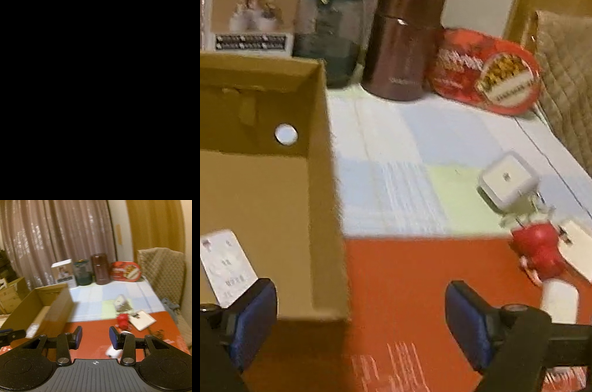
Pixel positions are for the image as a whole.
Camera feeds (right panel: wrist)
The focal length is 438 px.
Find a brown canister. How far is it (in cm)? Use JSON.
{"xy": [404, 39], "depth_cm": 66.3}
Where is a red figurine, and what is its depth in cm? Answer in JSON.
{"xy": [539, 252], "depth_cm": 42.9}
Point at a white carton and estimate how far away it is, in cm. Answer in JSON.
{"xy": [252, 7], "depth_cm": 58.3}
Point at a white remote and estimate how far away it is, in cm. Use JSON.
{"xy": [226, 264], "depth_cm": 36.0}
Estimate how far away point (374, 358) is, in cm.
32.8
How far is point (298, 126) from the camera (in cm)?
50.6
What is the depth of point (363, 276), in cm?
40.0
